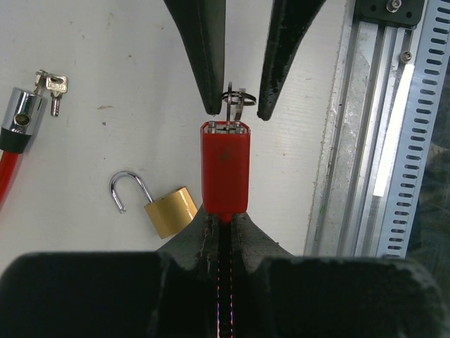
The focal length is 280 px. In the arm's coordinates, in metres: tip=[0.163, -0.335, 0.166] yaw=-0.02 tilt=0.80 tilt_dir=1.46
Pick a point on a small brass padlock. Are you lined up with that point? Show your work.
Small brass padlock: pixel (171, 213)
Going straight down, the gripper lands at: (215, 177)
Offset right in the picture: about -0.046 m
Offset up in the picture: about -0.035 m
Picture right, in the arm's axes = (cos(yaw), sin(yaw)) = (cos(-0.02), sin(-0.02)) = (1.000, -0.020)
Picture up, in the arm's axes = (-sin(yaw), cos(yaw)) = (0.020, 1.000)
Move = offset right * picture right + offset up * picture up = -0.046 * (1.000, -0.020) + (-0.035) * (0.020, 1.000) = (-0.047, -0.034) m
Target = tip + move = (0.163, -0.335) + (-0.047, -0.034) = (0.116, -0.369) m
Length of the move = sqrt((-0.047)^2 + (-0.034)^2) = 0.058 m
Lined up (within 0.02 m)? 0.058 >= 0.02, so no
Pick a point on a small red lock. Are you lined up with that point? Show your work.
Small red lock: pixel (226, 142)
Going straight down, the gripper lands at: (215, 177)
Offset right in the picture: about -0.004 m
Offset up in the picture: about 0.032 m
Picture right, in the arm's axes = (cos(yaw), sin(yaw)) = (cos(-0.02), sin(-0.02)) = (1.000, -0.020)
Picture up, in the arm's axes = (-sin(yaw), cos(yaw)) = (0.020, 1.000)
Move = offset right * picture right + offset up * picture up = -0.004 * (1.000, -0.020) + 0.032 * (0.020, 1.000) = (-0.003, 0.032) m
Target = tip + move = (0.163, -0.335) + (-0.003, 0.032) = (0.160, -0.303) m
Length of the move = sqrt((-0.003)^2 + 0.032^2) = 0.032 m
Lined up (within 0.02 m)? 0.032 >= 0.02, so no
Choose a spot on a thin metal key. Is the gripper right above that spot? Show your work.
Thin metal key: pixel (57, 84)
Going straight down, the gripper lands at: (215, 177)
Offset right in the picture: about -0.156 m
Offset up in the picture: about 0.094 m
Picture right, in the arm's axes = (cos(yaw), sin(yaw)) = (cos(-0.02), sin(-0.02)) = (1.000, -0.020)
Picture up, in the arm's axes = (-sin(yaw), cos(yaw)) = (0.020, 1.000)
Move = offset right * picture right + offset up * picture up = -0.156 * (1.000, -0.020) + 0.094 * (0.020, 1.000) = (-0.154, 0.097) m
Target = tip + move = (0.163, -0.335) + (-0.154, 0.097) = (0.009, -0.238) m
Length of the move = sqrt((-0.154)^2 + 0.097^2) = 0.182 m
Lined up (within 0.02 m)? 0.182 >= 0.02, so no
